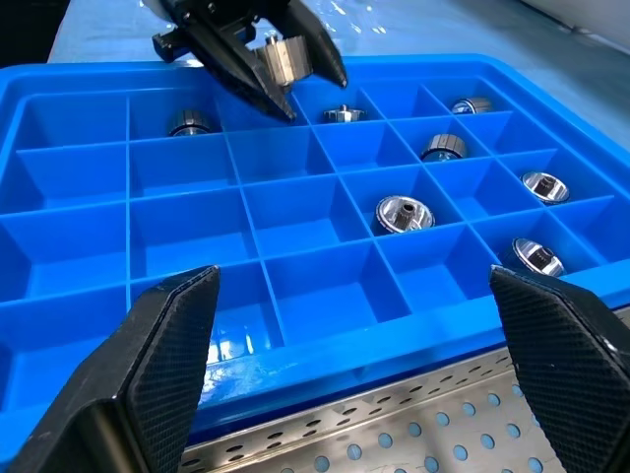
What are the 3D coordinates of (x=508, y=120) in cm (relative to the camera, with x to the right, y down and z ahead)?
(15.1, -8.6, 28.8)

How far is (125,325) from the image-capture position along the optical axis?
2.72 inches

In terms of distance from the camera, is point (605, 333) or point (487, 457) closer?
point (605, 333)

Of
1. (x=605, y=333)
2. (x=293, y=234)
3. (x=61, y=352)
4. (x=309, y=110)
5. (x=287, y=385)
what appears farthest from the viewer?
(x=309, y=110)

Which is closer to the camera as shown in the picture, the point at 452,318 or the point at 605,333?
the point at 605,333

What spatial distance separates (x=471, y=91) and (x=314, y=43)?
17.1cm

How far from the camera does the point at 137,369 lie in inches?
2.40

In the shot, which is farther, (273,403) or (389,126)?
(389,126)

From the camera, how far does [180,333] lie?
75 millimetres

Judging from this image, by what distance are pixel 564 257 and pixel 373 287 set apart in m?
0.107

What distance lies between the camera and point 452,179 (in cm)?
24.2

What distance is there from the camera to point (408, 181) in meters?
0.233

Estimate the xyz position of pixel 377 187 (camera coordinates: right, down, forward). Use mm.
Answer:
(41, -28, 228)

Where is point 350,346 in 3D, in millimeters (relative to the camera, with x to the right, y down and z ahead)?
(14, 36, 125)

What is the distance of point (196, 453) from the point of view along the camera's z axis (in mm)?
123

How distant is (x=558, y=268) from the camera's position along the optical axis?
0.197 metres

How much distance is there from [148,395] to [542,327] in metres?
0.077

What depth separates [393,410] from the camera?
0.564 feet

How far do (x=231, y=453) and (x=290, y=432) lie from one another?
0.86 inches

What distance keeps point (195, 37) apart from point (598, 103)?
0.452 meters

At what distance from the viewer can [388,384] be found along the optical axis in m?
0.140

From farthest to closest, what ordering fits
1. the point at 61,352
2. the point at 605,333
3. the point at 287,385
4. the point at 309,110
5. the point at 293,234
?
the point at 309,110
the point at 293,234
the point at 61,352
the point at 287,385
the point at 605,333

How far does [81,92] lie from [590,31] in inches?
28.68
